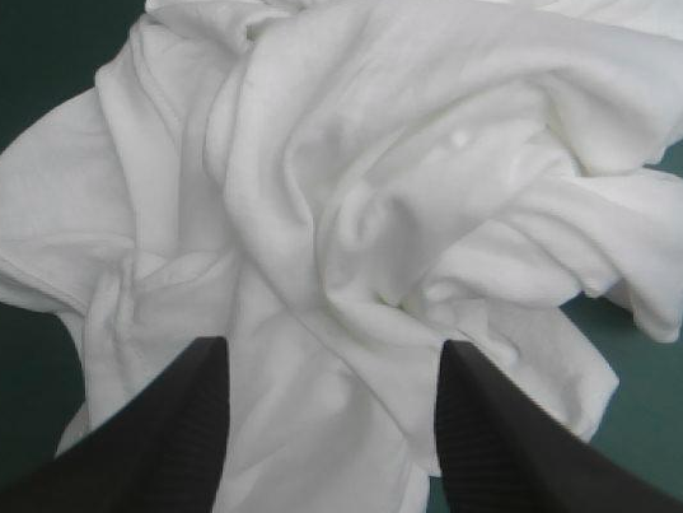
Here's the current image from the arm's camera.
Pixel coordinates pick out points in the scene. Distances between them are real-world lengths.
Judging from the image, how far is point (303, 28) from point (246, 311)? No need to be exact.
~9 cm

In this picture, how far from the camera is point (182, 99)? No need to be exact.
~20 cm

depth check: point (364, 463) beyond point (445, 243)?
yep

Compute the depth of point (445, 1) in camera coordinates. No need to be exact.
~17 cm

